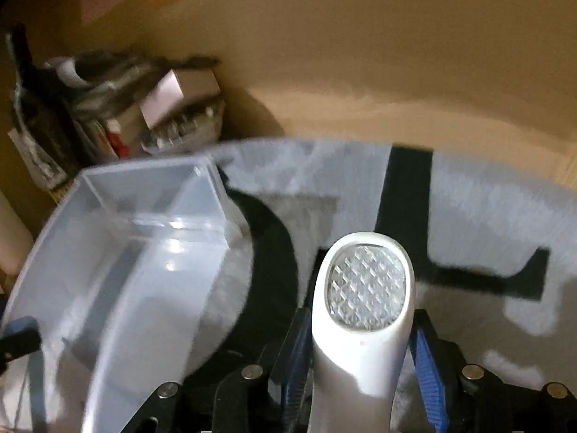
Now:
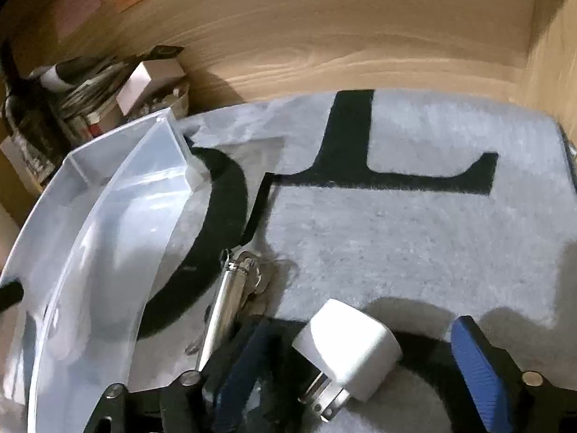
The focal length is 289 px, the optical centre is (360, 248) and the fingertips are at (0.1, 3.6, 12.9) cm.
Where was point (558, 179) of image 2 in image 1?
out of view
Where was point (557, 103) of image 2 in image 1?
out of view
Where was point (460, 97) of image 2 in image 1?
[519, 175]
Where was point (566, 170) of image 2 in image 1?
out of view
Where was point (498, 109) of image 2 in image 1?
[557, 200]
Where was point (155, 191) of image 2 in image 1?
[186, 238]
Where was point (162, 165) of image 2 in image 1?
[196, 210]
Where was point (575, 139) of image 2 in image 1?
out of view
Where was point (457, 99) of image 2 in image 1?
[518, 179]
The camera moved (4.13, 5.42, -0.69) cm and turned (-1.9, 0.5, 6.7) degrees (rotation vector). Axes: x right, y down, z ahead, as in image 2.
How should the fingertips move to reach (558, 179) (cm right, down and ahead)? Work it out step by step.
Match in image 1: out of view, so can't triangulate
Depth ≈ 18.4 cm
Right of the camera ≈ 15.7 cm
Down from the camera ≈ -5.5 cm
Offset = (right, down, depth) - fingertips = (15.7, -5.5, 18.4) - (0.1, 3.6, 12.9) = (15.6, -9.1, 5.5) cm
Between the fingers? no
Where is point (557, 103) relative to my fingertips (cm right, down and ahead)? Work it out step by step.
Match in image 1: out of view, so can't triangulate
Depth ≈ 19.8 cm
Right of the camera ≈ 18.5 cm
Down from the camera ≈ -13.6 cm
Offset = (right, down, depth) - fingertips = (18.5, -13.6, 19.8) - (0.1, 3.6, 12.9) = (18.4, -17.2, 6.9) cm
Between the fingers? no
